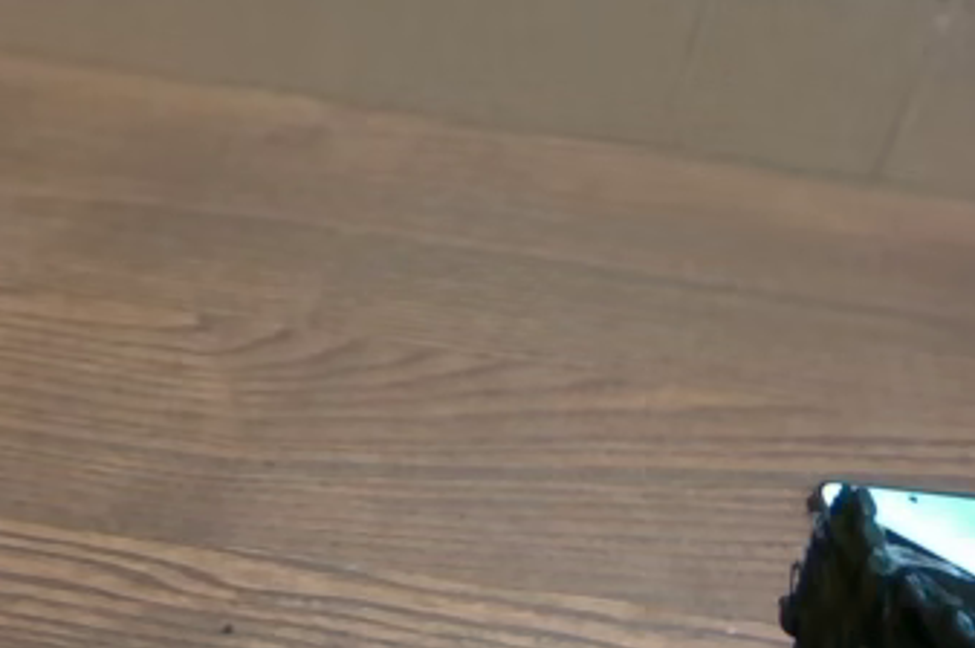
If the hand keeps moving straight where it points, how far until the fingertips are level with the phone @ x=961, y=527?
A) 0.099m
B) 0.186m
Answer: B
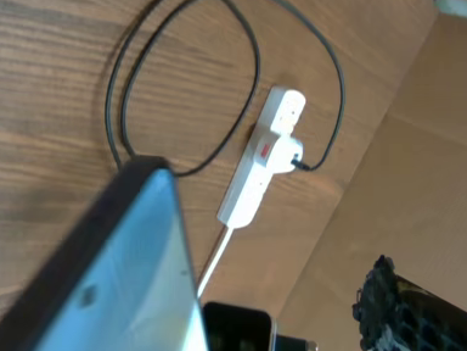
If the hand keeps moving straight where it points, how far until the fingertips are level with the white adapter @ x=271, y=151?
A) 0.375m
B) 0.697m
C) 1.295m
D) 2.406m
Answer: A
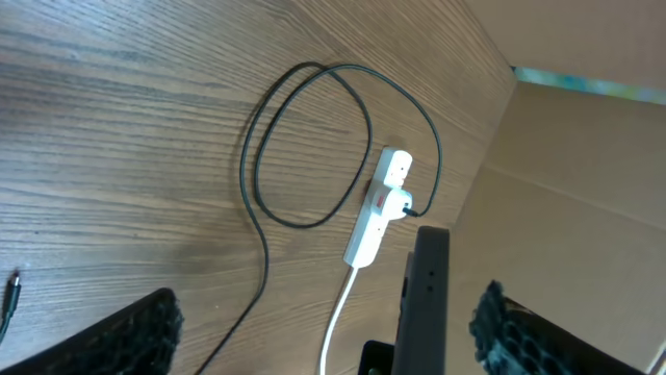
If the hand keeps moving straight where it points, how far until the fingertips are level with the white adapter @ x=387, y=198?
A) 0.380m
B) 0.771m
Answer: A
